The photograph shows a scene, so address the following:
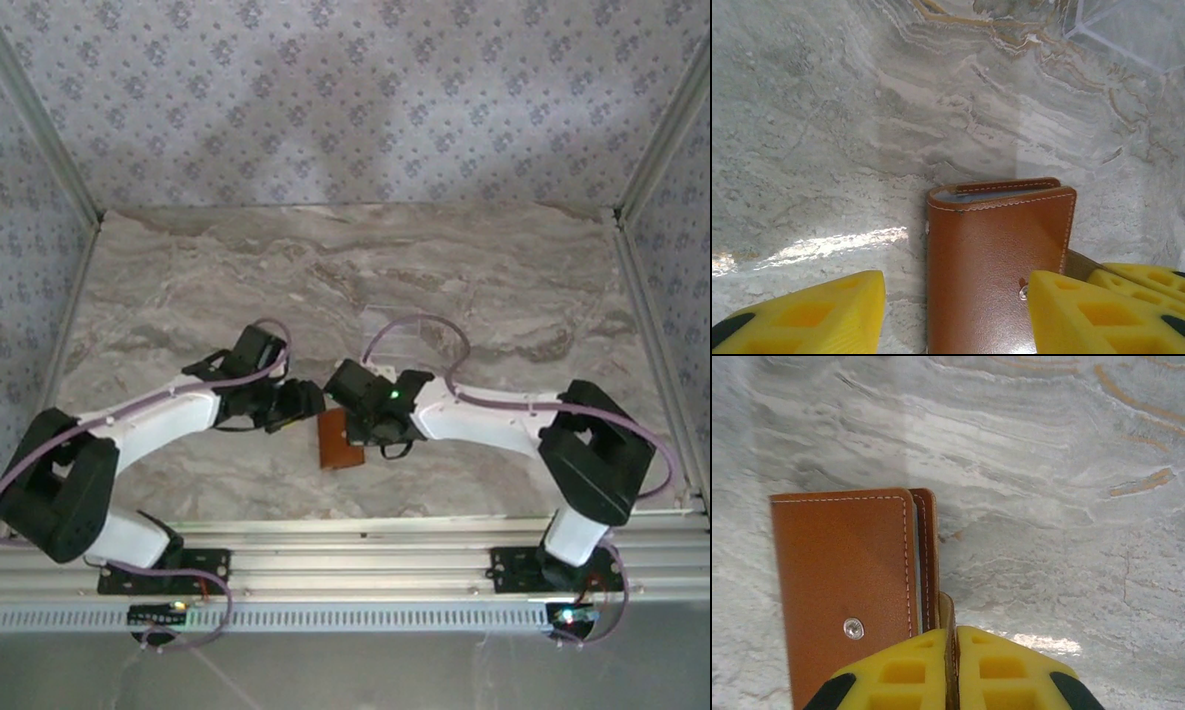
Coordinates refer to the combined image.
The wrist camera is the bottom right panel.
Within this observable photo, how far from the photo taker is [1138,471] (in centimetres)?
11.5

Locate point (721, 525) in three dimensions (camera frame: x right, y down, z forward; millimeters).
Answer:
(-119, -4, 149)

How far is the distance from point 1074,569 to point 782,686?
0.532 feet

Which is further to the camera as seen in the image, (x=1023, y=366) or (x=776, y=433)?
(x=776, y=433)

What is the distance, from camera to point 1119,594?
4.79 inches

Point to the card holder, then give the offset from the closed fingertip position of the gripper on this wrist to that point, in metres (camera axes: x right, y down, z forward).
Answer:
(841, 577), offset (-0.042, -0.019, 0.016)

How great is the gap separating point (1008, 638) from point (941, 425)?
0.329 ft

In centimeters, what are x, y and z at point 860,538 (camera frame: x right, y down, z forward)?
(-3.2, 0.2, 10.4)

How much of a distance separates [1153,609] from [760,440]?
195 millimetres

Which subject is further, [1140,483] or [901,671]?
[1140,483]

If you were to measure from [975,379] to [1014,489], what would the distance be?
0.161ft

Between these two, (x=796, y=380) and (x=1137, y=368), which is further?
(x=796, y=380)

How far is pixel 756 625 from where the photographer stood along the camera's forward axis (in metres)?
0.15

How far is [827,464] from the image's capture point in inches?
5.33

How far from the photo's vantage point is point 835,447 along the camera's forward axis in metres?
0.13

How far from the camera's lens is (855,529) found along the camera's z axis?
10.4 cm

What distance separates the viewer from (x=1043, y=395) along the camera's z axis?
0.12 metres

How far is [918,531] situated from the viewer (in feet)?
0.34
